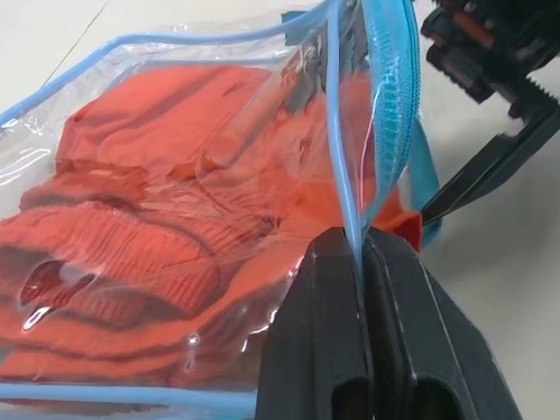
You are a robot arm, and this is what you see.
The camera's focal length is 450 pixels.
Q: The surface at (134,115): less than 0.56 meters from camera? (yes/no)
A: Yes.
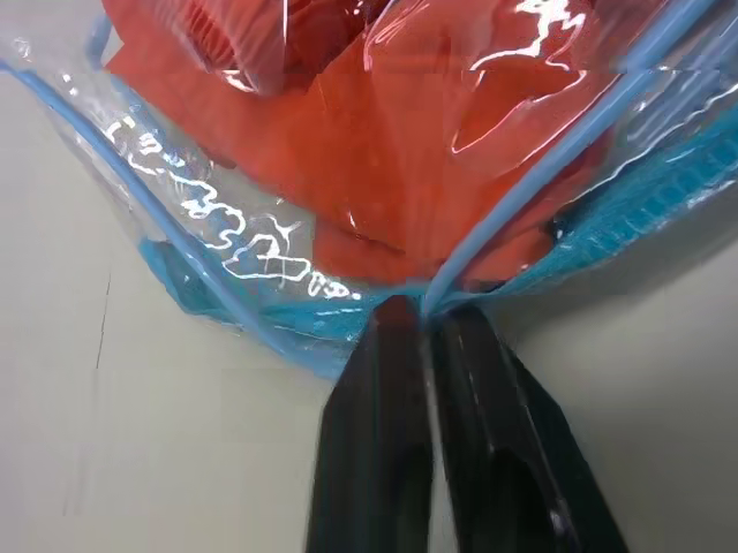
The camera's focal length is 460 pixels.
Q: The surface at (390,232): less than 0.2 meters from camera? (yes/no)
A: Yes.
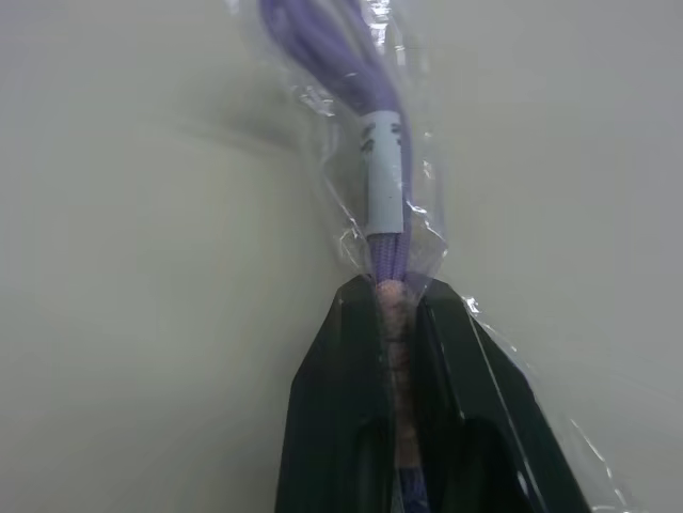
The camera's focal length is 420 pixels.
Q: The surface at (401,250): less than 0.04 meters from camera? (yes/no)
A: No.
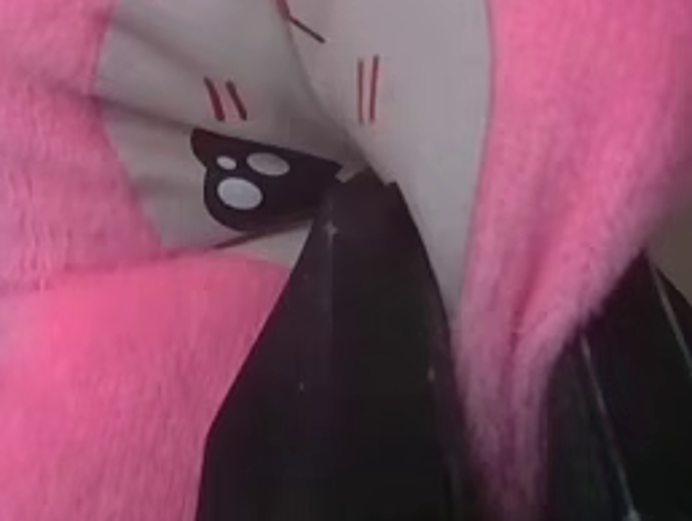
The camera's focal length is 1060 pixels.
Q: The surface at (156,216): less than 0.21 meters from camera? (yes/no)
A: Yes.
